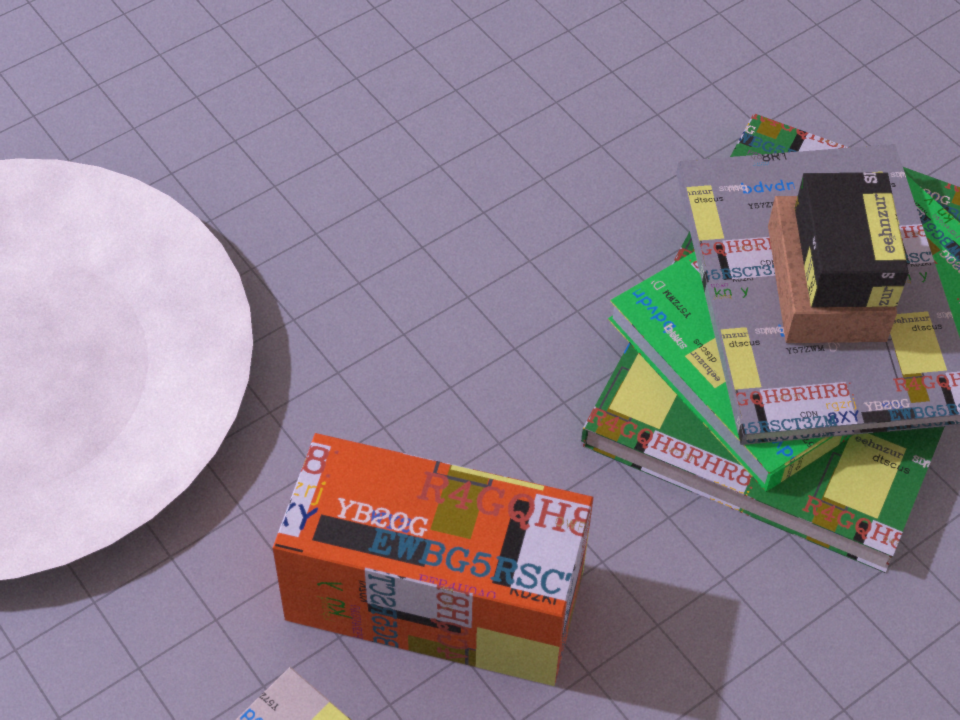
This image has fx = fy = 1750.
- depth to the book located at [815, 373]: 85.6 cm
- the spot at [82, 384] depth: 89.4 cm
- camera range to the box located at [432, 557]: 76.3 cm
